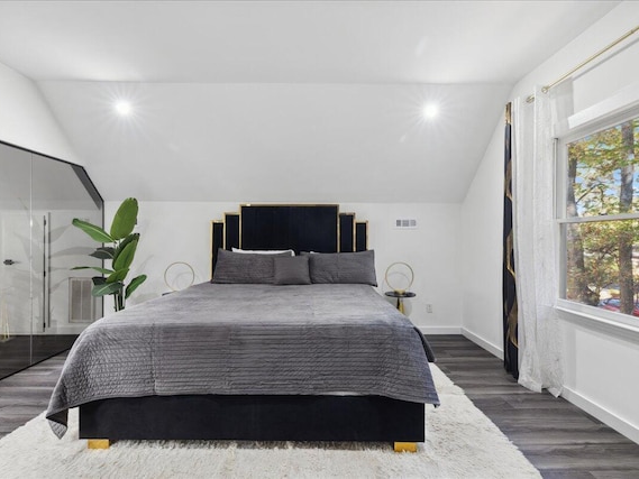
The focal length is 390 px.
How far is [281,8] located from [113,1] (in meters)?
1.02

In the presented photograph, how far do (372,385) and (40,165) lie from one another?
3726 millimetres

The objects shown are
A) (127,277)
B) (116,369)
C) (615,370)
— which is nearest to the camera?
(116,369)

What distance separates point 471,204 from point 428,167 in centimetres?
67

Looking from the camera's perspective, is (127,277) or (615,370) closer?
(615,370)

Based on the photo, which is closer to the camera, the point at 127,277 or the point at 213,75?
the point at 213,75

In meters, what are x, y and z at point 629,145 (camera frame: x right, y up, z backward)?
(1.95, 0.60, -2.47)

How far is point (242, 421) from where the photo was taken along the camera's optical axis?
2064mm

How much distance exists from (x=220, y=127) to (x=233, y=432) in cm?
304

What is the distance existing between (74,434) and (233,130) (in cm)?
299

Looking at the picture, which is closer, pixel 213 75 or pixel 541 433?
pixel 541 433

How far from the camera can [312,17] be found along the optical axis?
101 inches

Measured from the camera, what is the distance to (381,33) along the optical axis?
2.75m

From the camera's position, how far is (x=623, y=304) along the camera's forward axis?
248 centimetres

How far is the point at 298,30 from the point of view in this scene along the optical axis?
272 centimetres

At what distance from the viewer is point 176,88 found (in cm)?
372

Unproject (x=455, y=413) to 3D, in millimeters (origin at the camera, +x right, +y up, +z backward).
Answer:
(877, -1123, -2515)

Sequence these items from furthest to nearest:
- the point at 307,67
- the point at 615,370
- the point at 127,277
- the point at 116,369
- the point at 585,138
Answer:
the point at 127,277, the point at 307,67, the point at 585,138, the point at 615,370, the point at 116,369

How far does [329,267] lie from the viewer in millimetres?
4099

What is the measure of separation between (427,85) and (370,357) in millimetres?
2781

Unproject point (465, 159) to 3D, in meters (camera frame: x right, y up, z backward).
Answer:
(1.64, 0.90, -4.38)

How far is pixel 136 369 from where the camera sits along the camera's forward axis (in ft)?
6.63

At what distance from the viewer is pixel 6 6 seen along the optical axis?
242cm
